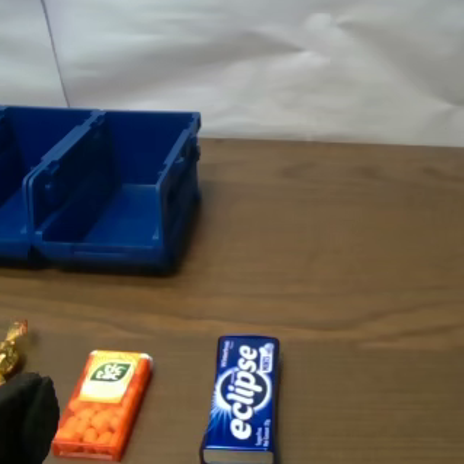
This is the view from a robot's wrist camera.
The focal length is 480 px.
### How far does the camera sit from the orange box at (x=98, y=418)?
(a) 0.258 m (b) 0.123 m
(a)

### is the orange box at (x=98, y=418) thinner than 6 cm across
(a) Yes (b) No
(a)

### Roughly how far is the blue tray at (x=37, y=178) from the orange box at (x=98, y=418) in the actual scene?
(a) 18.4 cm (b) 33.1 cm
(a)

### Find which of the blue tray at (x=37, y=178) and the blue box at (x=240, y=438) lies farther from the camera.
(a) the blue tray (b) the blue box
(a)

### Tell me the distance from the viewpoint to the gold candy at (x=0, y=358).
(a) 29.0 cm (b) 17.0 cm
(a)

